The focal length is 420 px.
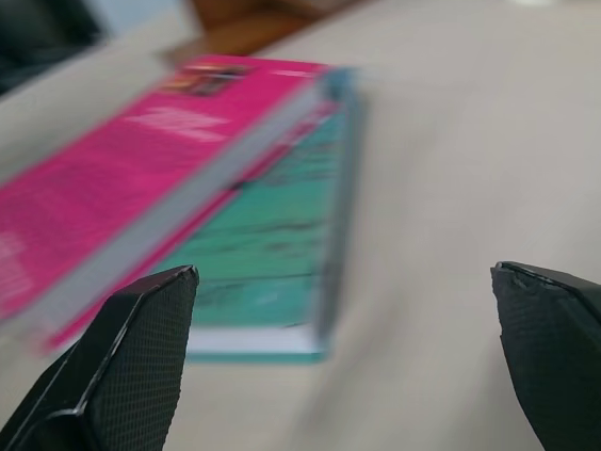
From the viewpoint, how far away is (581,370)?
0.066 meters

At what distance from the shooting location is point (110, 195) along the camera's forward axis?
0.784 feet

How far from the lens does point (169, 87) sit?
346mm

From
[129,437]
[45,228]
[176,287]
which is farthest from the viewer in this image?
[45,228]

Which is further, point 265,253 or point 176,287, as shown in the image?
point 265,253

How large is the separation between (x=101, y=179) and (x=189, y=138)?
0.193 feet

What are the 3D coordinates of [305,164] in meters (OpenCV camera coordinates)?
(0.003, -0.036, 0.254)

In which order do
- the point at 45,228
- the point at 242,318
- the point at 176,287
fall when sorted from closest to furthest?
the point at 176,287, the point at 242,318, the point at 45,228

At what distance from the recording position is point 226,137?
0.249 meters

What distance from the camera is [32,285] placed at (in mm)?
197

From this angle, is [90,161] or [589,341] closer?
[589,341]

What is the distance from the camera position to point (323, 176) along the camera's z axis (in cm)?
23.8

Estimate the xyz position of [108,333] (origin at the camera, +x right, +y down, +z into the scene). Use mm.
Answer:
(-30, 17, 66)

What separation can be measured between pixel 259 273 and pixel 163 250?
6.7 centimetres

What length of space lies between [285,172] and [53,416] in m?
0.210

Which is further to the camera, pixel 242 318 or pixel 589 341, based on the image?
pixel 242 318

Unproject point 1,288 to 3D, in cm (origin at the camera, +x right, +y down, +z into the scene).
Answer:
(-14.6, 3.1, 20.4)

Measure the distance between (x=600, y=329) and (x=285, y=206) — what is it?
176 mm

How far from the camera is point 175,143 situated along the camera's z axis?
0.264 metres

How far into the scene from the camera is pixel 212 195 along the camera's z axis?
0.246 meters

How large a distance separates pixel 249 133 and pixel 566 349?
20.9 cm

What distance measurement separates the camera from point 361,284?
210 mm

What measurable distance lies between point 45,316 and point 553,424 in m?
0.209
